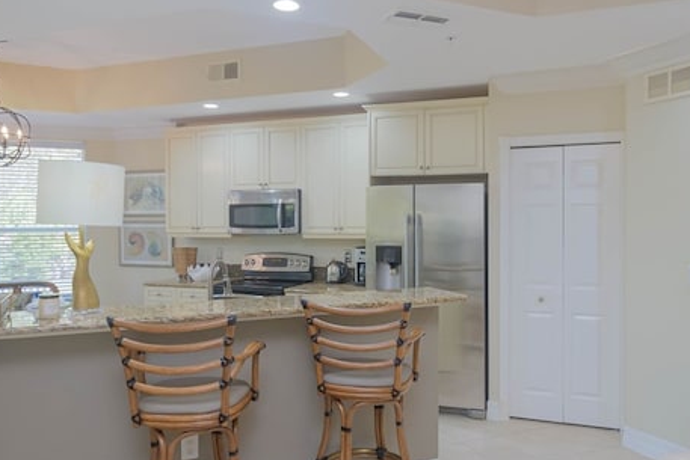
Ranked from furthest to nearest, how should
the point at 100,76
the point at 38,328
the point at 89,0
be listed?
the point at 100,76 → the point at 89,0 → the point at 38,328

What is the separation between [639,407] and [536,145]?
72.3 inches

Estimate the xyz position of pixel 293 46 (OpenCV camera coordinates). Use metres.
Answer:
(-0.40, -1.44, 4.31)

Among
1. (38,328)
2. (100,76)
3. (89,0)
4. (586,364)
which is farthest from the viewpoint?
(100,76)

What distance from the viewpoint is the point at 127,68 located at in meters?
4.82

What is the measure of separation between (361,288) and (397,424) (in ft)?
6.70

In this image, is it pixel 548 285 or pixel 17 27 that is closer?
pixel 17 27

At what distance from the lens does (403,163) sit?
4.36 meters

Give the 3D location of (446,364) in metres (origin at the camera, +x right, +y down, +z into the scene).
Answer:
(0.73, 0.98, 4.06)

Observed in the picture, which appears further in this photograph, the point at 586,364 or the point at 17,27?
the point at 586,364

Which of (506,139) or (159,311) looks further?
(506,139)

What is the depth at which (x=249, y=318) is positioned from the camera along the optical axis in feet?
7.97

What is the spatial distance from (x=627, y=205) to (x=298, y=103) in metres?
2.65

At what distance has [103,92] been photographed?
4.87 metres

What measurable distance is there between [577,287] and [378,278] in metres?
1.41

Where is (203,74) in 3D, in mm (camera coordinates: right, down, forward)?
(-1185, -1299, 4604)

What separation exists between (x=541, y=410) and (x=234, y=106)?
3.46m

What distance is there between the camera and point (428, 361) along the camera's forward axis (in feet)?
9.85

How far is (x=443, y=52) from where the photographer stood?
3.32 m

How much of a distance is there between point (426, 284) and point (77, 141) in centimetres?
387

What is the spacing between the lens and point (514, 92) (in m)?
3.95

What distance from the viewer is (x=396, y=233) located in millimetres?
4137

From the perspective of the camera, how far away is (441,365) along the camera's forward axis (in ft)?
13.3
